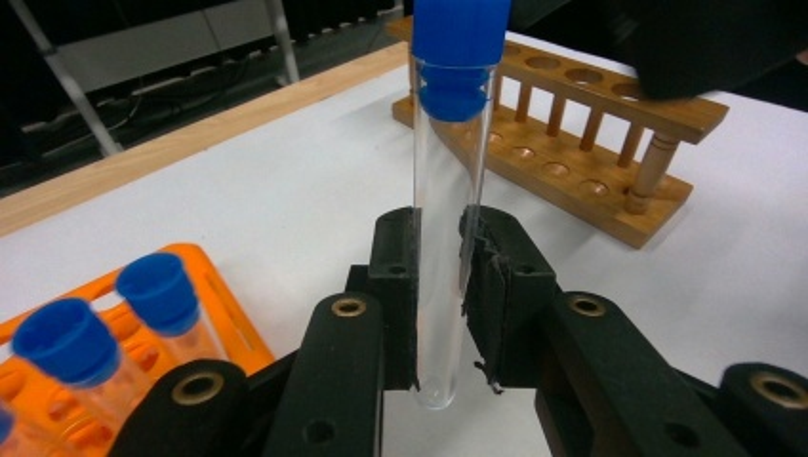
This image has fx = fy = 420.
Tell me how long the blue cap at (153, 282) is, end to end. A rough figure will do. I'd say 22 mm.
For my depth test, please say which of the blue cap at (153, 282) and the blue-capped test tube at (458, 33) is the farther object. The blue cap lies farther out.
